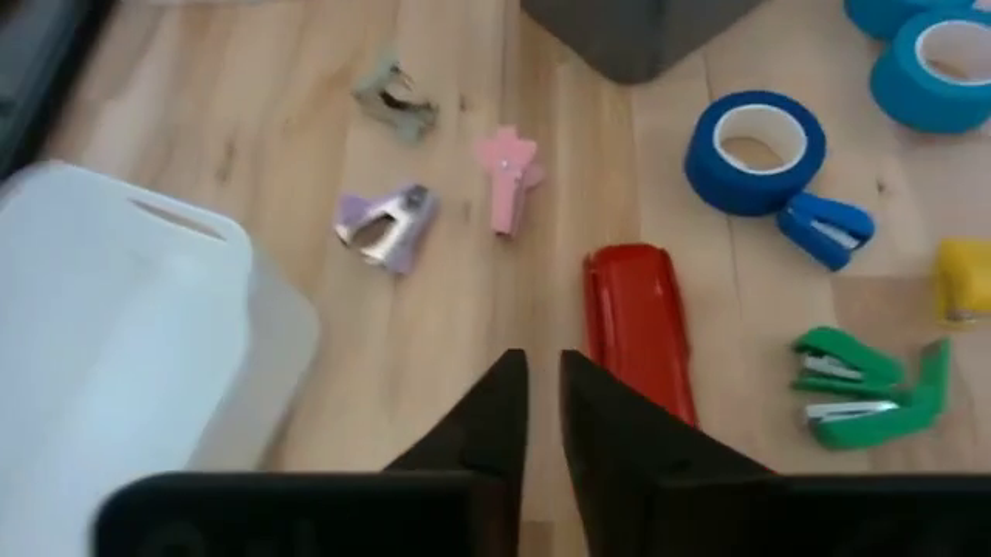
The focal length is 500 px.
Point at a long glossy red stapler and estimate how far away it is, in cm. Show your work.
Location: (635, 311)
Opposite edges: (587, 343), (685, 332)
Size in pixels = √((685 - 587)² + (343 - 332)²) = 99 px
Real size ≈ 4.1 cm
Depth = focal length · real size / size in pixels = 500 · 4.1 / 99 = 20.7 cm
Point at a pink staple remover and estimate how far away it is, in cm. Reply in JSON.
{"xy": [507, 153], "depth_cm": 25.2}
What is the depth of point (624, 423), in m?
0.071
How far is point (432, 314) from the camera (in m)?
0.261
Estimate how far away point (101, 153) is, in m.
0.340
